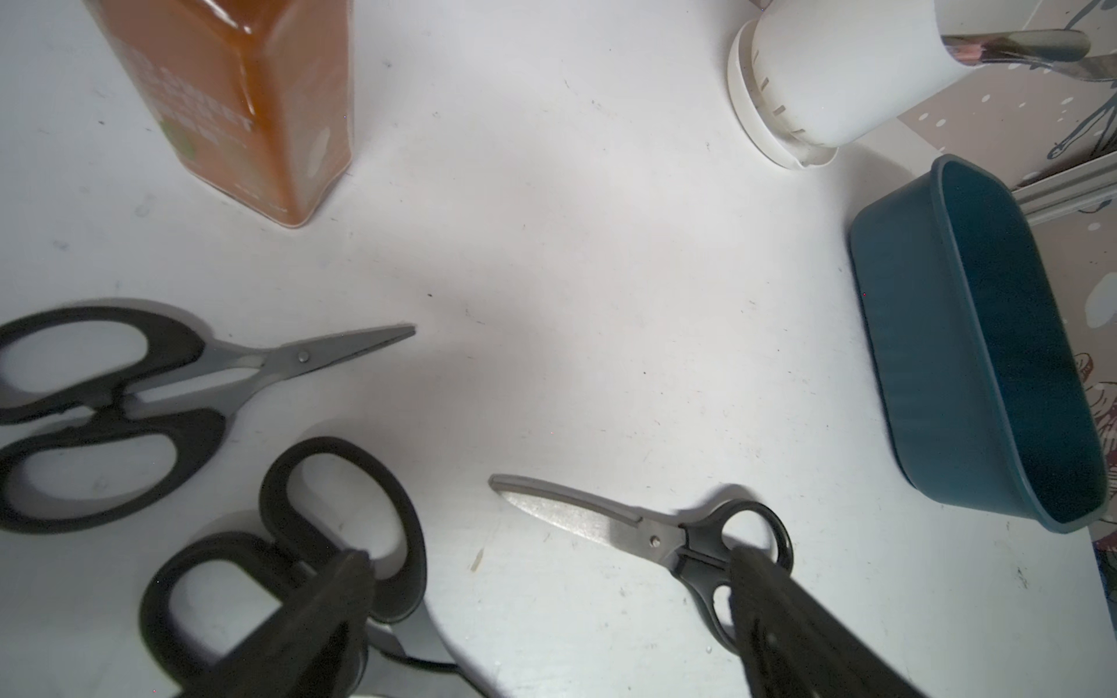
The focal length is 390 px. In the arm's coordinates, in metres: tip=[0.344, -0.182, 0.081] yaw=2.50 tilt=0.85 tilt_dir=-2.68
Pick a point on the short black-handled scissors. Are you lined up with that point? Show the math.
Short black-handled scissors: at (409, 667)
Going straight down, the gripper lands at: (472, 522)
Offset right in the picture ~ -0.021 m
Offset up in the picture ~ -0.041 m
Picture right, in the arm's axes = (cos(yaw), sin(yaw)) = (cos(2.50), sin(2.50)) = (-0.801, 0.598)
Picture up, in the arm's axes = (-sin(yaw), cos(yaw)) = (-0.598, -0.801)
Move = offset right * picture right + offset up * picture up = -0.021 * (-0.801, 0.598) + (-0.041) * (-0.598, -0.801) = (0.041, 0.020) m
New position = tip + move = (0.344, -0.182) + (0.041, 0.020) = (0.385, -0.162) m
Length of the move = sqrt(0.041**2 + 0.020**2) = 0.046 m
Lined up (within 0.02 m)? 0.046 >= 0.02, so no
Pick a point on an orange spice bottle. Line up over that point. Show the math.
Orange spice bottle: at (238, 68)
Going straight down, the gripper lands at: (472, 522)
Offset right in the picture ~ -0.078 m
Offset up in the picture ~ 0.101 m
Picture right, in the arm's axes = (cos(yaw), sin(yaw)) = (cos(2.50), sin(2.50)) = (-0.801, 0.598)
Picture up, in the arm's axes = (-sin(yaw), cos(yaw)) = (-0.598, -0.801)
Move = offset right * picture right + offset up * picture up = -0.078 * (-0.801, 0.598) + 0.101 * (-0.598, -0.801) = (0.002, -0.128) m
New position = tip + move = (0.344, -0.182) + (0.002, -0.128) = (0.346, -0.310) m
Length of the move = sqrt(0.002**2 + (-0.128)**2) = 0.128 m
Lined up before moving (within 0.02 m)? 0.128 >= 0.02, so no
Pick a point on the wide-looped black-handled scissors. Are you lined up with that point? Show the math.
Wide-looped black-handled scissors: at (192, 417)
Going straight down, the gripper lands at: (472, 522)
Offset right in the picture ~ -0.092 m
Offset up in the picture ~ 0.035 m
Picture right, in the arm's axes = (cos(yaw), sin(yaw)) = (cos(2.50), sin(2.50)) = (-0.801, 0.598)
Picture up, in the arm's axes = (-sin(yaw), cos(yaw)) = (-0.598, -0.801)
Move = offset right * picture right + offset up * picture up = -0.092 * (-0.801, 0.598) + 0.035 * (-0.598, -0.801) = (0.053, -0.083) m
New position = tip + move = (0.344, -0.182) + (0.053, -0.083) = (0.397, -0.265) m
Length of the move = sqrt(0.053**2 + (-0.083)**2) = 0.098 m
Lined up (within 0.02 m)? 0.098 >= 0.02, so no
